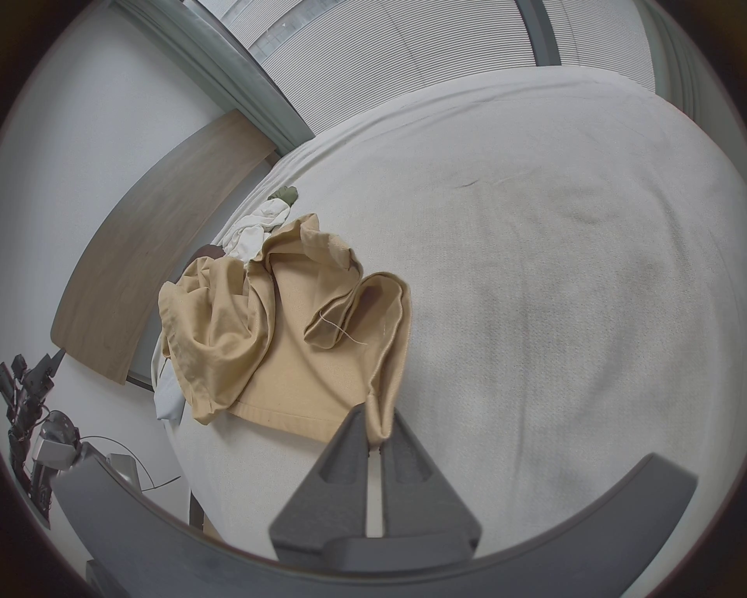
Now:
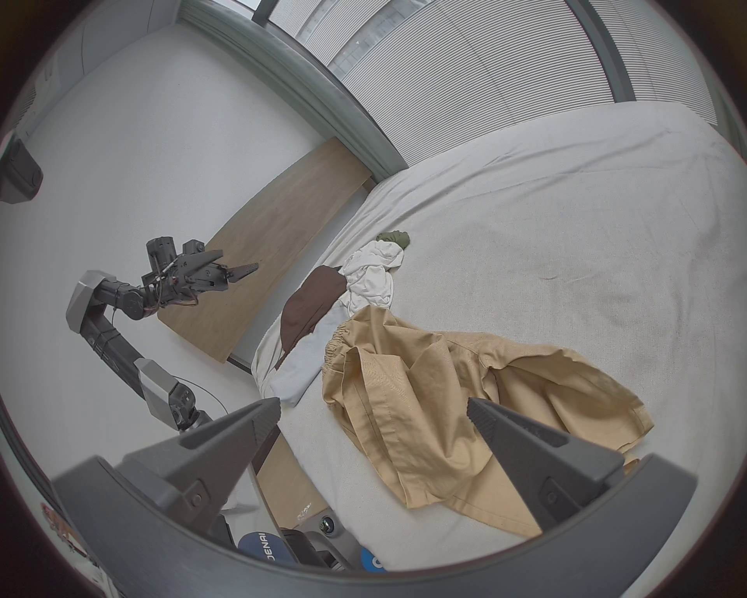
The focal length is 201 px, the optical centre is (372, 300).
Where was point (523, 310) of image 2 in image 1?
[433, 228]
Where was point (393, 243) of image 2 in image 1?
[277, 199]
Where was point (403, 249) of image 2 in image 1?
[289, 205]
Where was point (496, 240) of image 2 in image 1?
[393, 165]
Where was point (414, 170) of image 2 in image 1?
[319, 136]
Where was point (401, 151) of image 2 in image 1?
[310, 123]
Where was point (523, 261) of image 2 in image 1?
[428, 176]
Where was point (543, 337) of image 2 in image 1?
[474, 257]
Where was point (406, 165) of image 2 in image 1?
[313, 135]
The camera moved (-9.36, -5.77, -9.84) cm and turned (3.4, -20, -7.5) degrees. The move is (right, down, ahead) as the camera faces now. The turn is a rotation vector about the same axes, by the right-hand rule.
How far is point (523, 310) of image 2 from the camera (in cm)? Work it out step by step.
Match in image 1: (433, 228)
Lens distortion: too large to triangulate
Depth ≈ 24.2 cm
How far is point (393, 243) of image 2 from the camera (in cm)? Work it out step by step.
Match in image 1: (277, 199)
Lens distortion: too large to triangulate
Depth ≈ 55.0 cm
